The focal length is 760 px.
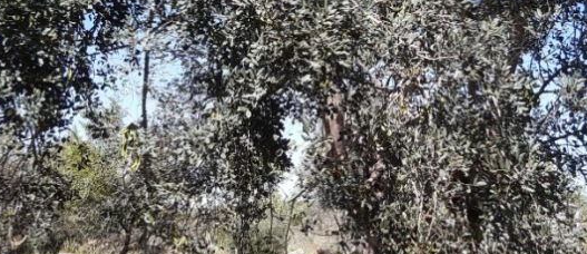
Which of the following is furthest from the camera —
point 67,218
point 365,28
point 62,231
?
point 62,231

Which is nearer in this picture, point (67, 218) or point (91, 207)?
point (91, 207)

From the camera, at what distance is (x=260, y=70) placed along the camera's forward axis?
517 centimetres

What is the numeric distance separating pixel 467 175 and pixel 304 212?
5.19 feet

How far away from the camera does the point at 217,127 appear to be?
5.63m

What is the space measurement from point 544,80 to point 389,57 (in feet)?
6.30

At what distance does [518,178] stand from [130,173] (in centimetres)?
315

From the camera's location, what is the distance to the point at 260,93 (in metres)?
5.14

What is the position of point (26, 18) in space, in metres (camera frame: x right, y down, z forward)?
(-2.00, -0.81, 5.76)

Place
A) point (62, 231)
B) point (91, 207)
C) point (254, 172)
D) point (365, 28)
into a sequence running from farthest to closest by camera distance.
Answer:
point (62, 231) > point (91, 207) > point (254, 172) > point (365, 28)

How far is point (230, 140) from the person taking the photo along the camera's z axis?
5875mm

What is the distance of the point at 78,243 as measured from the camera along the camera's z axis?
2165cm

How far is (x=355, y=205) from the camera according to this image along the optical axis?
604cm

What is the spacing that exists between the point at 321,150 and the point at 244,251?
6.92ft

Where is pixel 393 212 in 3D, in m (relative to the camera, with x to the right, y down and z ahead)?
(0.76, 0.64, 5.75)

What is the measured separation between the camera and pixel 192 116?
21.7 ft

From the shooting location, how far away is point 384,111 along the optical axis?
557cm

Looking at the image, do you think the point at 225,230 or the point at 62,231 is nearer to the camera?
the point at 225,230

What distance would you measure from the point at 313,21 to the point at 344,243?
6.78 feet

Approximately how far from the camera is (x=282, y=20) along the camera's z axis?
17.2 ft

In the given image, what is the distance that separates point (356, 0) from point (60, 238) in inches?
693

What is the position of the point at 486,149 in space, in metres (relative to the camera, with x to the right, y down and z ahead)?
(1.40, 0.17, 5.49)

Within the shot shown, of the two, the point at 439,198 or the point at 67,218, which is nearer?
the point at 439,198
